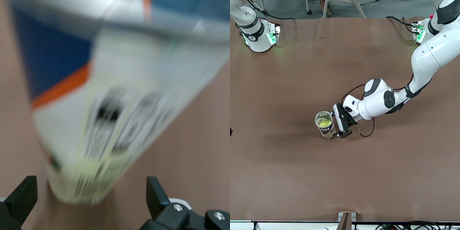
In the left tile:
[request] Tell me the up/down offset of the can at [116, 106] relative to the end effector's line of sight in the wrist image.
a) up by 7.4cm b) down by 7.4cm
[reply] a
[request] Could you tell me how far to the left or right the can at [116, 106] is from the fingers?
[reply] Right by 1.6cm
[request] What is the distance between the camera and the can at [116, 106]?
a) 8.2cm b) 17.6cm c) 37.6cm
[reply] a
